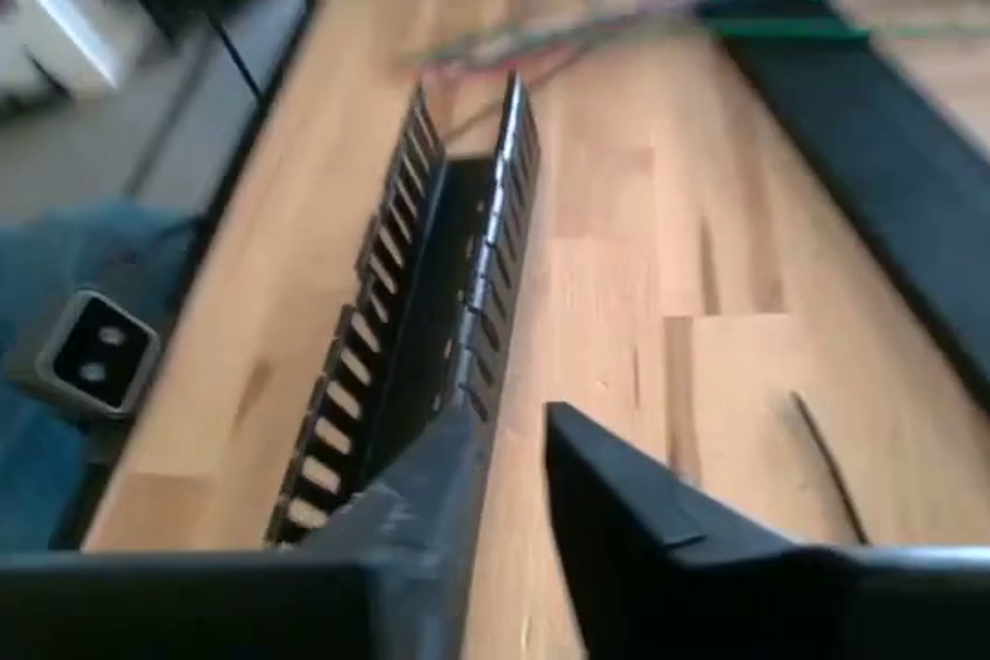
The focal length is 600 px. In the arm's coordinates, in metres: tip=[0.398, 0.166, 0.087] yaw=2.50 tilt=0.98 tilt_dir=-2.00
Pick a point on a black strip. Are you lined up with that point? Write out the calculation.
Black strip: at (948, 226)
Going straight down, the gripper lands at: (584, 554)
Offset right in the picture ≈ 0.138 m
Offset up in the picture ≈ 0.101 m
Picture right, in the arm's axes = (cos(yaw), sin(yaw)) = (cos(2.50), sin(2.50)) = (-0.801, 0.598)
Picture up, in the arm's axes = (-sin(yaw), cos(yaw)) = (-0.598, -0.801)
Move = offset right * picture right + offset up * picture up = 0.138 * (-0.801, 0.598) + 0.101 * (-0.598, -0.801) = (-0.171, 0.002) m
Goal = tip + move = (0.398, 0.166) + (-0.171, 0.002) = (0.227, 0.168) m
Length of the move = sqrt((-0.171)^2 + 0.002^2) = 0.171 m
Lined up (within 0.02 m)? 0.171 >= 0.02, so no
